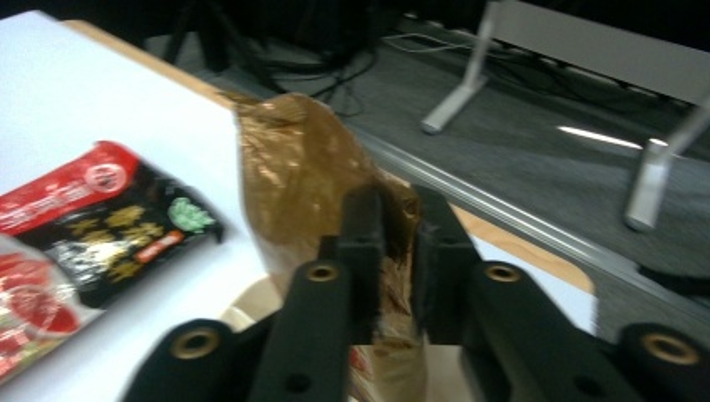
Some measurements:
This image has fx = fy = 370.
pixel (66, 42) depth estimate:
48.6 centimeters
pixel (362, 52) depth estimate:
177.8 centimeters
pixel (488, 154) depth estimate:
135.8 centimeters
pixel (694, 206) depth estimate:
124.2 centimeters
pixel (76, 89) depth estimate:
42.0 centimeters
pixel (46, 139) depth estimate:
36.2 centimeters
